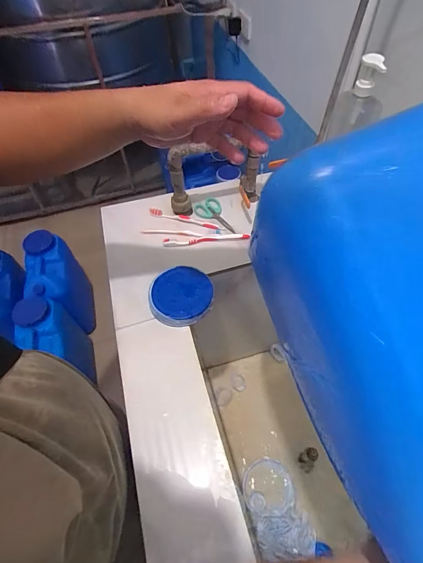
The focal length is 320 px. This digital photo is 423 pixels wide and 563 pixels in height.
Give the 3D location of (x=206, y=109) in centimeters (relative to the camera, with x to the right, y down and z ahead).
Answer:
(-0.5, -16.1, 29.3)

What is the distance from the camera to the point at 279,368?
93.6 centimetres

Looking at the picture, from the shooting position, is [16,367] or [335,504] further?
[335,504]

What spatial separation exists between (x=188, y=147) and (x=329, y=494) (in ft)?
2.718

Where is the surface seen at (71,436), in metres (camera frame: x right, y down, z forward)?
(-0.144, 0.161, 0.342)

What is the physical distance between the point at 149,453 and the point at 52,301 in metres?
0.945

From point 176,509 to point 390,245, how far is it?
1.403 feet

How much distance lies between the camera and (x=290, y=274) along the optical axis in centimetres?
29.0

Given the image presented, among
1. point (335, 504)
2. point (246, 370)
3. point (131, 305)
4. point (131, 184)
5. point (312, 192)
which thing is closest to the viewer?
point (312, 192)

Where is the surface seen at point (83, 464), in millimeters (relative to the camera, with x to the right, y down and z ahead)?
(-131, 188, 339)

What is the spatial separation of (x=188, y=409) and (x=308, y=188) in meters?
0.399

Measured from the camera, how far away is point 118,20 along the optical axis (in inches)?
55.56

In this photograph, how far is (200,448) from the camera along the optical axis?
1.534 feet

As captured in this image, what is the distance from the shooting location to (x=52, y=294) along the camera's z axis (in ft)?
4.228

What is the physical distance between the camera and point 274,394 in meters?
0.891

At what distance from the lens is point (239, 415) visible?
0.876 meters

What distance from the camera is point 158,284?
24.14 inches

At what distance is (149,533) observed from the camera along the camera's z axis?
0.426 m

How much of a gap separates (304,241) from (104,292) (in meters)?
1.575

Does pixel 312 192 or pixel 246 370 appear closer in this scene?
pixel 312 192

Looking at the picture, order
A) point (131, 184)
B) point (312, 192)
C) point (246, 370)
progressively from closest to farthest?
point (312, 192) < point (246, 370) < point (131, 184)

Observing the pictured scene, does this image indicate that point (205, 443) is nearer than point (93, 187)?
Yes

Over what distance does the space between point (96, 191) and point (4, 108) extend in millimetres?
1808
